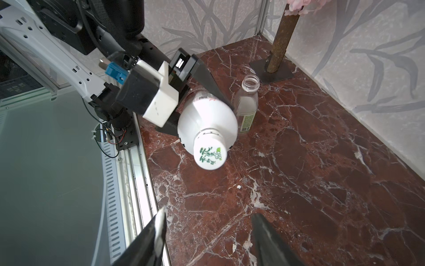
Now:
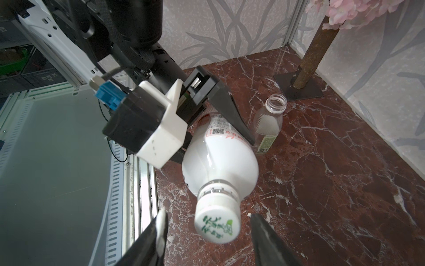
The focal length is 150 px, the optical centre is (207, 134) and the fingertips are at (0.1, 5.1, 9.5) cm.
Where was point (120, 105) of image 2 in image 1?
[128, 75]
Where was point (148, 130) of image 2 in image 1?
[151, 94]
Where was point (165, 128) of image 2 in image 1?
[163, 91]
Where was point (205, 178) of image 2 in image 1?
[197, 130]
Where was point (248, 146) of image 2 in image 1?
[228, 107]
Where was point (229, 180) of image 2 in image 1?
[215, 128]
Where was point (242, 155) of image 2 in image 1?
[223, 112]
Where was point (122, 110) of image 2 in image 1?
[130, 79]
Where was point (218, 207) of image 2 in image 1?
[210, 140]
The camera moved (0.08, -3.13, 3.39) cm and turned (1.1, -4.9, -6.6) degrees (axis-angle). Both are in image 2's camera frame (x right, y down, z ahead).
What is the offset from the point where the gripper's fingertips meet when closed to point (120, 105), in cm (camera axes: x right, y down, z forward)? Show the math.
Match in image 1: (128, 75)
Lens distortion: small, but non-square pixels can throw off triangulation
Depth by eye ≈ 8.7 cm
Right of the camera = (x - centre x) × depth / focal length = (120 - 207) × 8.7 / 150 = -5.0 cm
Down from the camera = (y - centre y) × depth / focal length = (105 - 134) × 8.7 / 150 = -1.7 cm
From the fingertips = (right, down, depth) - fingertips = (-5.0, -1.7, 8.7) - (0.1, 5.1, 9.5) = (-5.1, -6.8, -0.8) cm
Between the fingers? no
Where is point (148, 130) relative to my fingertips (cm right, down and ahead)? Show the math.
Match in image 1: (151, 94)
Lens distortion: small
Corrected for the turn = (151, 94) rotated by (-1.1, 4.9, 6.6) degrees = (170, 93)
Parallax in y = 93 - 130 = -37 px
Pixels from centre = 93 - 134 = -41 px
Depth = (focal length × move down - pixels from centre × move ahead) / parallax = (150 × (-3.13) - (-41) × 3.39) / (-37) = (-469.5 - (-138.99)) / (-37) = -330.51 / (-37) = 8.9 cm
Right of the camera = (x - centre x) × depth / focal length = (148 - 207) × 8.9 / 150 = -3.5 cm
Down from the camera = (y - centre y) × depth / focal length = (130 - 134) × 8.9 / 150 = -0.2 cm
From the fingertips = (right, down, depth) - fingertips = (-3.5, -0.2, 8.9) - (0.1, 5.1, 9.5) = (-3.6, -5.3, -0.6) cm
Between the fingers? no
